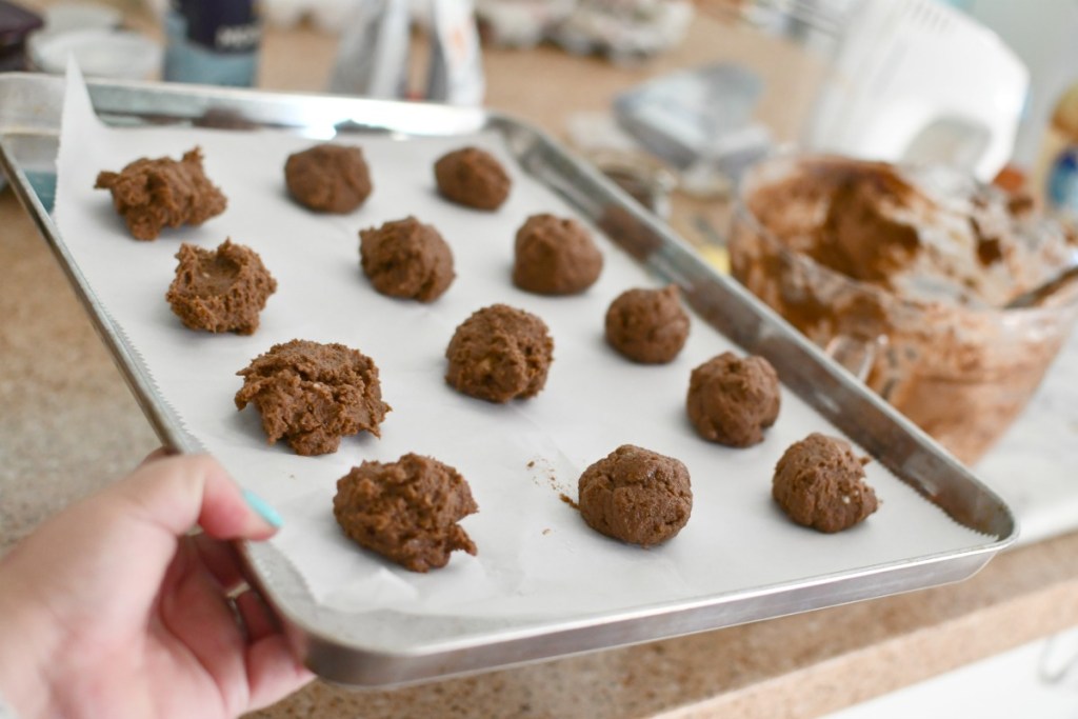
The cookie dough ball seen at (314, 395) has a depth from the camera of 53.7 centimetres.
The parchment paper has a depth from the camera of 58.5 centimetres.
The surface at (459, 384) has a depth from the camera of 59.6 centimetres.
The surface at (294, 479) has a depth from the camera of 52.4 centimetres.
The surface at (827, 330) has a depth from the camera of 69.0 centimetres.
The surface at (522, 472) has a depth from the camera of 56.4 centimetres.
